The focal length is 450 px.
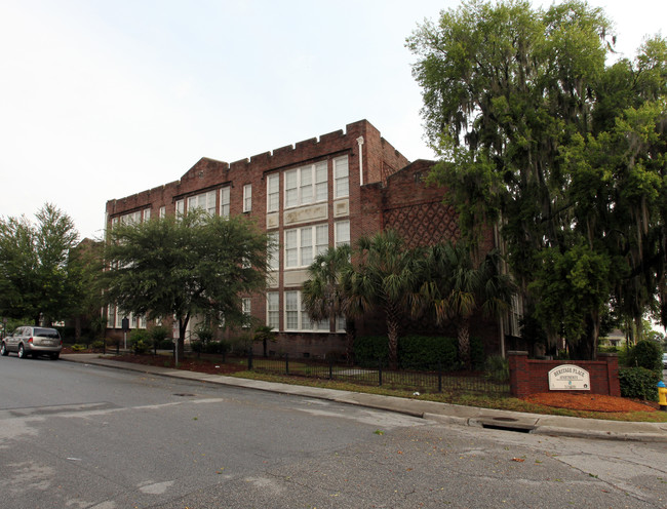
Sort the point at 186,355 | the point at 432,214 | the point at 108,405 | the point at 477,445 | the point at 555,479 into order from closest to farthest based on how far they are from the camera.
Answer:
the point at 555,479, the point at 477,445, the point at 108,405, the point at 432,214, the point at 186,355

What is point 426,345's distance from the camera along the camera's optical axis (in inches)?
739

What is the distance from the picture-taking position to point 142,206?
1410 inches

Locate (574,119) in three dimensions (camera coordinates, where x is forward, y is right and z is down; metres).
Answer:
(15.40, 8.21, -4.61)

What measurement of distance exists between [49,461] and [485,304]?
14.5 meters

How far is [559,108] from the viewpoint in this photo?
15492 millimetres

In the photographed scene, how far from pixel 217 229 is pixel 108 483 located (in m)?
16.2

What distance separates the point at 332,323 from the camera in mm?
23656

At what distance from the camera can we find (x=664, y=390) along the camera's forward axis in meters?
11.8

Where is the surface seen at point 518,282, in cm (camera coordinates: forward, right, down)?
(1625, 667, 102)

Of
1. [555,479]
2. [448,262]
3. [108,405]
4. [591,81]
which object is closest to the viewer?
[555,479]

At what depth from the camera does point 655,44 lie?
14000mm

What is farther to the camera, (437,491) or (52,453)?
(52,453)

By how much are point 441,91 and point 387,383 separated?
37.1ft

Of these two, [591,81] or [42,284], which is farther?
[42,284]

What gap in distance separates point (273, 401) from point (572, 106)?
13.6 m

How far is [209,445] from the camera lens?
7.43 m

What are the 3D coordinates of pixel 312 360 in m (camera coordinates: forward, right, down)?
(23.42, -1.09, 5.51)

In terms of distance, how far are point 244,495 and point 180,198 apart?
30444 millimetres

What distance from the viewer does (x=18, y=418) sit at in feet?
30.5

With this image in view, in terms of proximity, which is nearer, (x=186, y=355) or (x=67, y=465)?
(x=67, y=465)

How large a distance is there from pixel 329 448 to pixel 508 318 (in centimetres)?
1543

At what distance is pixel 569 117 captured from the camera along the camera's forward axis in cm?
1544
